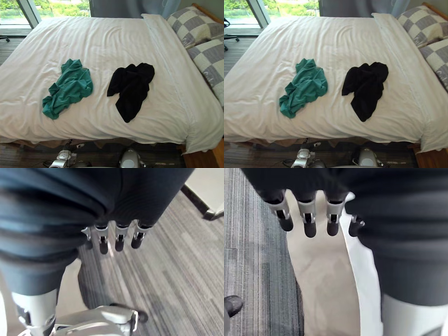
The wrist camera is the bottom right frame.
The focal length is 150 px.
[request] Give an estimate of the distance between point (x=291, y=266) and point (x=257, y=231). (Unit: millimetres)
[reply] About 181 mm apart.
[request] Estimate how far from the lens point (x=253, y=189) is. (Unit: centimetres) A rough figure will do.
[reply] 57 cm or so.
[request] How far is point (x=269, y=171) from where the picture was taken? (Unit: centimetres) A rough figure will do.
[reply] About 7 cm from the camera.
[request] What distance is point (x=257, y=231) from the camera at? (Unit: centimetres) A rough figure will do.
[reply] Estimated at 53 cm.
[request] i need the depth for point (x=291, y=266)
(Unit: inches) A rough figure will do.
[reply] Close to 22 in.
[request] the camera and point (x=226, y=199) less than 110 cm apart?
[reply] Yes
